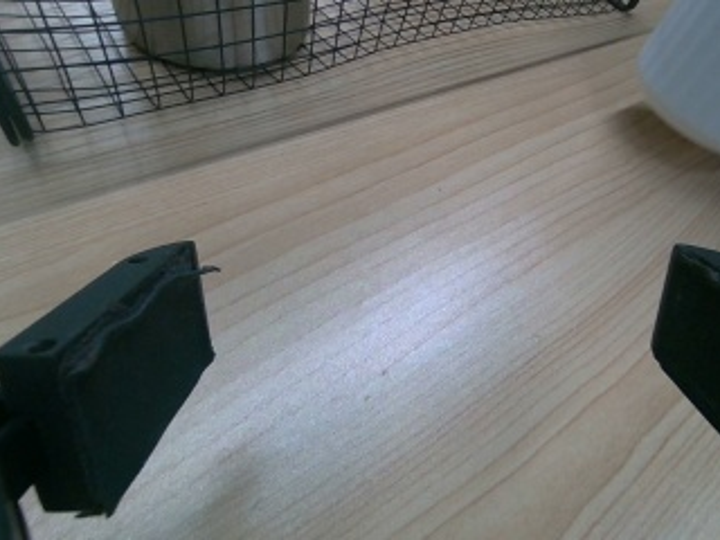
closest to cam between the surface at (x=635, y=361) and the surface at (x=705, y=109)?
The nearer one is the surface at (x=635, y=361).
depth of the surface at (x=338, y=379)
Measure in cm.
Roughly 14.9 cm.
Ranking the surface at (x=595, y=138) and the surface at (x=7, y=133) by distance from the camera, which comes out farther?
The surface at (x=595, y=138) is more distant.
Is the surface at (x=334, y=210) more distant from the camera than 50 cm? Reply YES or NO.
NO
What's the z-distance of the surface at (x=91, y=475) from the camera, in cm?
Maybe 6.7 cm.
